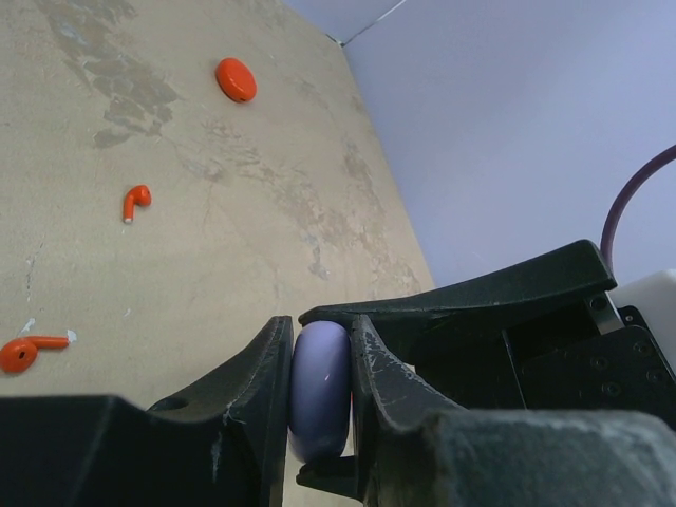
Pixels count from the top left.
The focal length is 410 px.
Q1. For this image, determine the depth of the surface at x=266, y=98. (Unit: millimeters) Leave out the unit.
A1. 515

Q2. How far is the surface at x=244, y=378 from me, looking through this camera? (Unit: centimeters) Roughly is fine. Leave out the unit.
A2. 9

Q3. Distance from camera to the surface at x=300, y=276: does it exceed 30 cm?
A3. Yes.

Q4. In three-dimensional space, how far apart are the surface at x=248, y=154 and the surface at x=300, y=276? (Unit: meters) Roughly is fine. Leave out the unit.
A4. 0.14

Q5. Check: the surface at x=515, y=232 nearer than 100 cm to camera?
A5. Yes.

